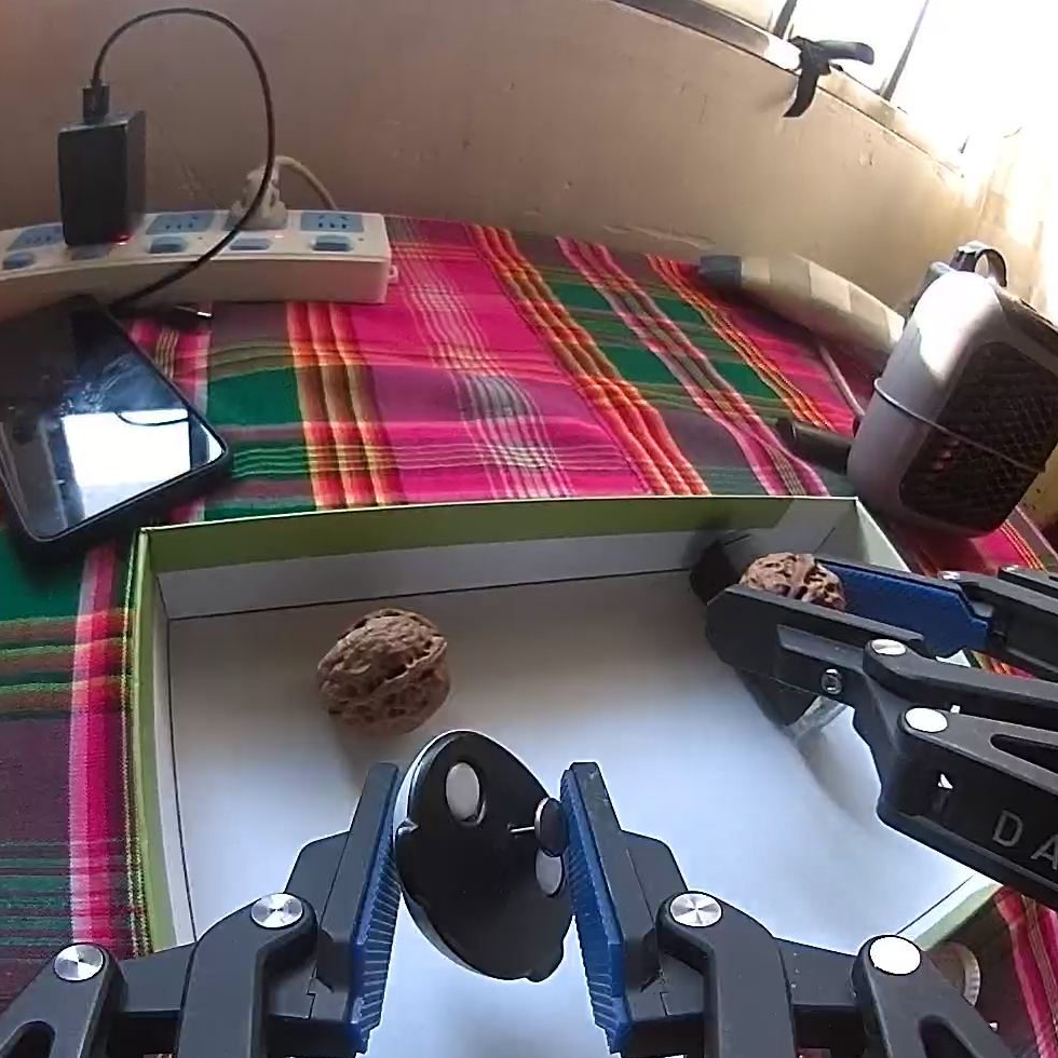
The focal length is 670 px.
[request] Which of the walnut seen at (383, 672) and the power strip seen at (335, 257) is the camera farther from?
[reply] power strip
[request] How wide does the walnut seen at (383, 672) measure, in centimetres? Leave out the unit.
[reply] 3.1
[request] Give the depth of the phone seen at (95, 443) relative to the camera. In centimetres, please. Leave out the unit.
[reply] 19.2
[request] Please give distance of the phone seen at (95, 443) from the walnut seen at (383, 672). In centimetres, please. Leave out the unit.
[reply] 13.7
